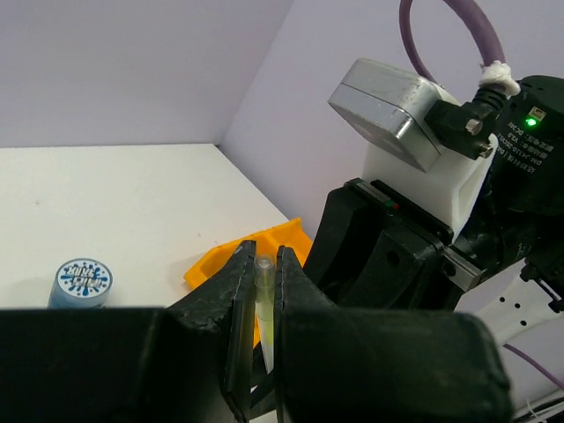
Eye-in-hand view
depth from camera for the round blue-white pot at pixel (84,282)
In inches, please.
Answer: 16.5
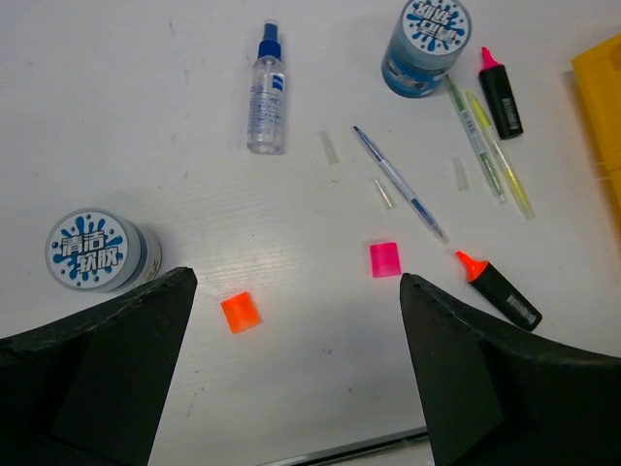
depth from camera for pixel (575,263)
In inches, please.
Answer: 14.7
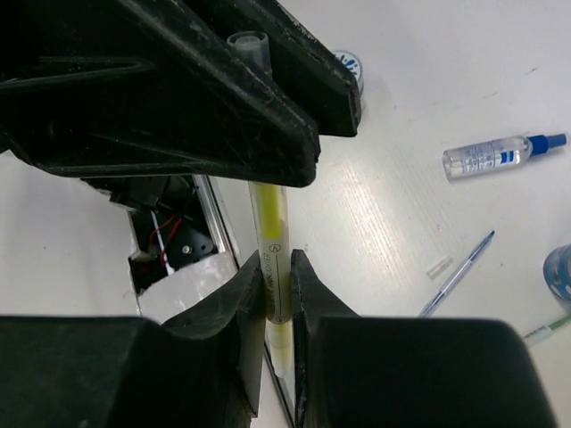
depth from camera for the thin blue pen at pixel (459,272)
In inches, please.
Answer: 15.5
